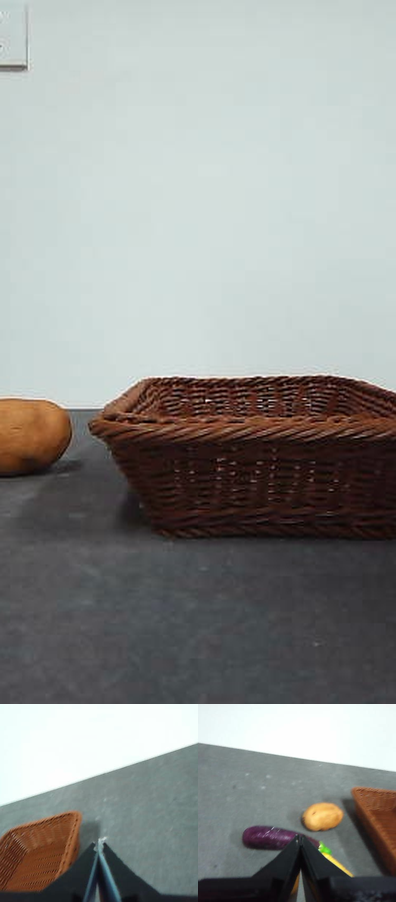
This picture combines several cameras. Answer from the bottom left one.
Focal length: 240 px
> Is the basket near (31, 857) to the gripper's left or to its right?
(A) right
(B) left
(B) left
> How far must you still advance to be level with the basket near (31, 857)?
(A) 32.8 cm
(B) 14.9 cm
(A) 32.8 cm
